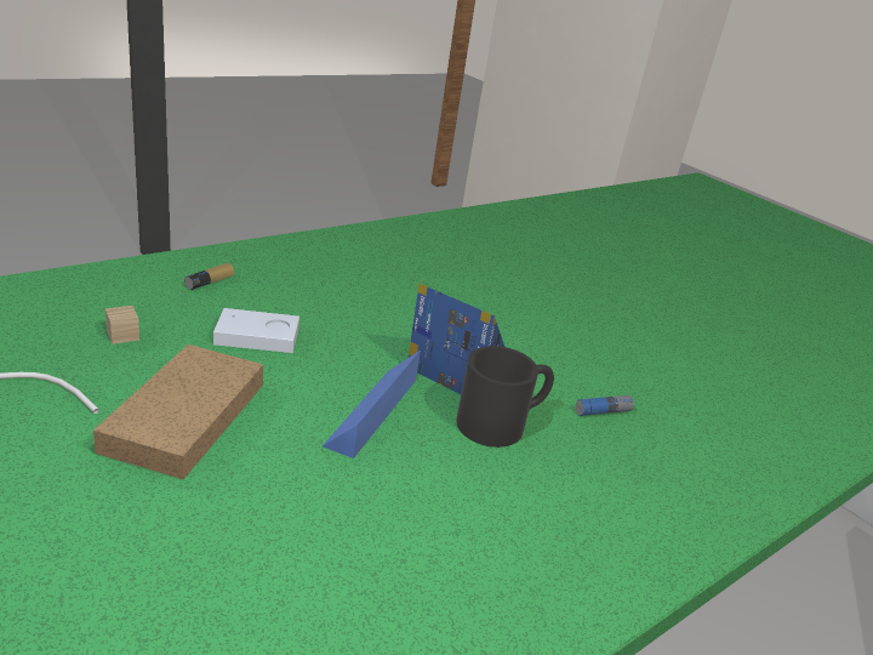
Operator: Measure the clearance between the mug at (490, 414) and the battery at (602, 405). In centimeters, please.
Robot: About 4.4 centimetres
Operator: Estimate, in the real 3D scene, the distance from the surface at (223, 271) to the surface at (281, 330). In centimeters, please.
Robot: About 16.3 centimetres
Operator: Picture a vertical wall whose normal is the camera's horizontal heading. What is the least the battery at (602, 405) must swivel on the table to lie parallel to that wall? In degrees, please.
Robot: About 19°
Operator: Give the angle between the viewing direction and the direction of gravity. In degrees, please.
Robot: About 60°
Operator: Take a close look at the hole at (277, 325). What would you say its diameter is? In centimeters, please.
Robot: About 2.8 centimetres
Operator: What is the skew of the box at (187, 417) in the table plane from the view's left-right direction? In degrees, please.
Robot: About 76°
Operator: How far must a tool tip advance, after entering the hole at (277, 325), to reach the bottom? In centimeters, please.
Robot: About 0.3 centimetres
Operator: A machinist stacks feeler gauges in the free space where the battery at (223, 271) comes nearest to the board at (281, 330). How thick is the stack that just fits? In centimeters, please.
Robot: About 7.9 centimetres
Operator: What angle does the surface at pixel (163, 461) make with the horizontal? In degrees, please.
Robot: About 90°
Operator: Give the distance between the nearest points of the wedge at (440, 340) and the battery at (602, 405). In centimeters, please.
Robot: About 8.8 centimetres
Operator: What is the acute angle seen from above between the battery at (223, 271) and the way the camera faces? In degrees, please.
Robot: About 32°
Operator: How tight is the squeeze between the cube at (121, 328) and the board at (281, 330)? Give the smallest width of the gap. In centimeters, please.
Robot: About 8.0 centimetres
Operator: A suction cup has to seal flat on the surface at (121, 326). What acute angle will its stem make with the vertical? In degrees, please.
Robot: About 89°
